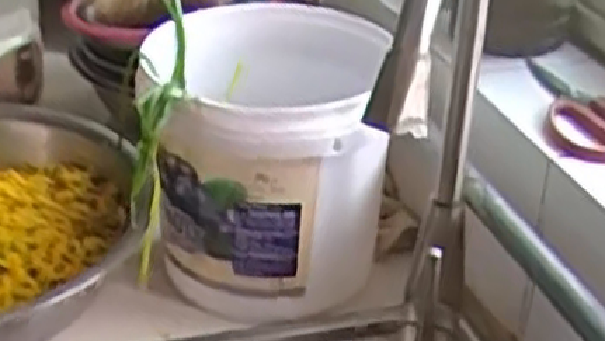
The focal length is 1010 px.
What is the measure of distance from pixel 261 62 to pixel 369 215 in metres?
0.162

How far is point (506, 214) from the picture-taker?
25.31 inches

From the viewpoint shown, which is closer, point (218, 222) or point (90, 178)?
point (218, 222)

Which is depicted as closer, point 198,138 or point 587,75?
point 198,138

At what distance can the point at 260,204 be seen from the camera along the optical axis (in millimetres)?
721

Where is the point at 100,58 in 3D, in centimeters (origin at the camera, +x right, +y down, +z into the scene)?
(-19.6, -10.9, 96.9)

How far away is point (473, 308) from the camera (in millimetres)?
808

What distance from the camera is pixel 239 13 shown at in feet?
2.851

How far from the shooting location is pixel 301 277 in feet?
2.532

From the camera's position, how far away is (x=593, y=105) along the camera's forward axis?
2.365 feet

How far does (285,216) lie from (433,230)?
0.105 meters

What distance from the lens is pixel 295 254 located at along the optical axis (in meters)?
0.756

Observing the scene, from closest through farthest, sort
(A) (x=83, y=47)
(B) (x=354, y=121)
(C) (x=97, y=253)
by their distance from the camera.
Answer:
(B) (x=354, y=121) < (C) (x=97, y=253) < (A) (x=83, y=47)

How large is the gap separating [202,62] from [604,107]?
329mm

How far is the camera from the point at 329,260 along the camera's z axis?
87.7 centimetres

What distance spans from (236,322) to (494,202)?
239 millimetres

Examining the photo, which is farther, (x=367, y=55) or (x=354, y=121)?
(x=367, y=55)

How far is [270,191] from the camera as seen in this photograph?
712mm

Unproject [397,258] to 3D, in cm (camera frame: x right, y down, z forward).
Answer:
(8.0, 7.4, 86.3)

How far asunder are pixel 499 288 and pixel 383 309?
0.094 meters

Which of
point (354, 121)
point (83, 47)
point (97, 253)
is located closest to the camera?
point (354, 121)

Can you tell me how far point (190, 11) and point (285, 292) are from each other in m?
0.253

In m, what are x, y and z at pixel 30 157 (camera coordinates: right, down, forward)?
(-0.234, -0.011, 0.857)
